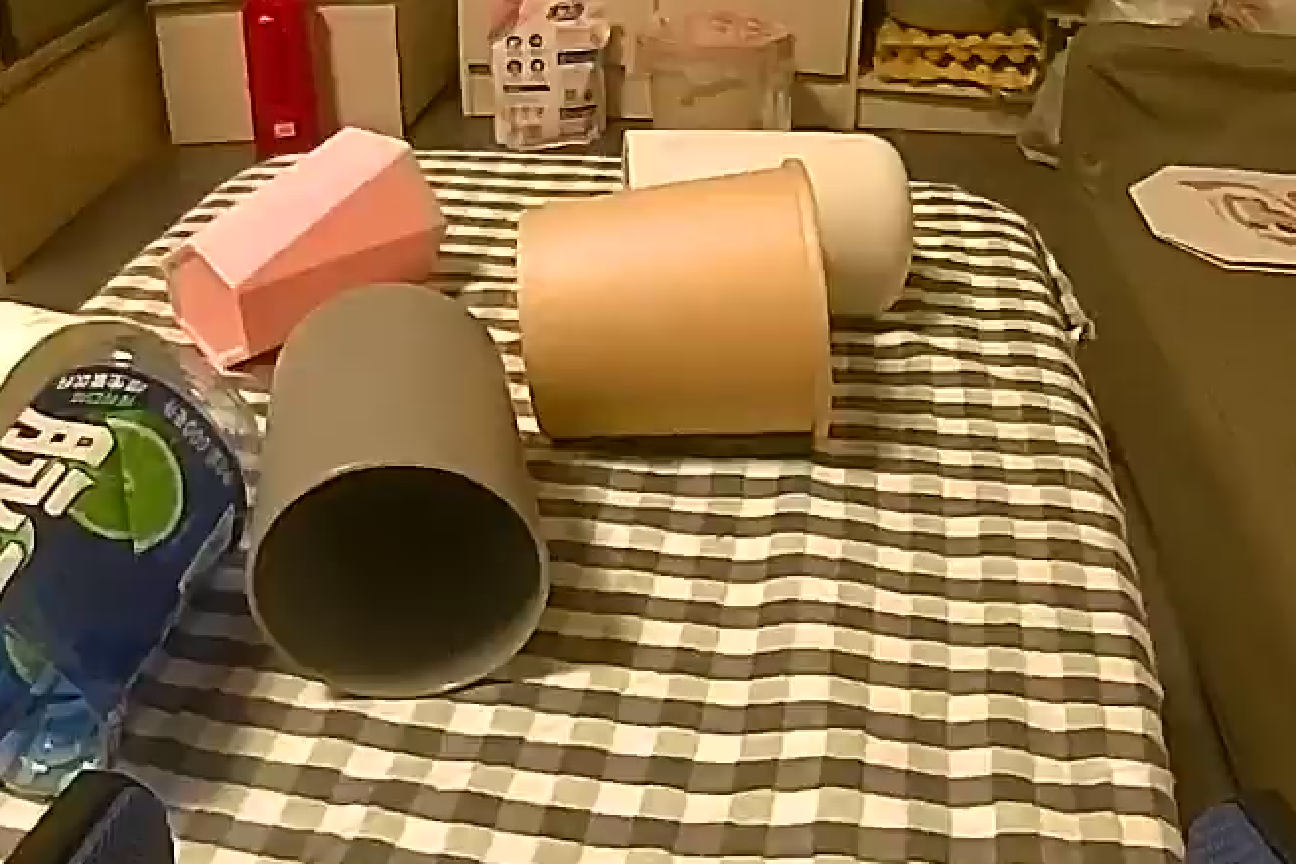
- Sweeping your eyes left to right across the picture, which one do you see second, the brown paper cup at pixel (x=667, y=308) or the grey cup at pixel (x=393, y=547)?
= the brown paper cup
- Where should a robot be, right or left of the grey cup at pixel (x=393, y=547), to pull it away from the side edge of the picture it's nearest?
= right
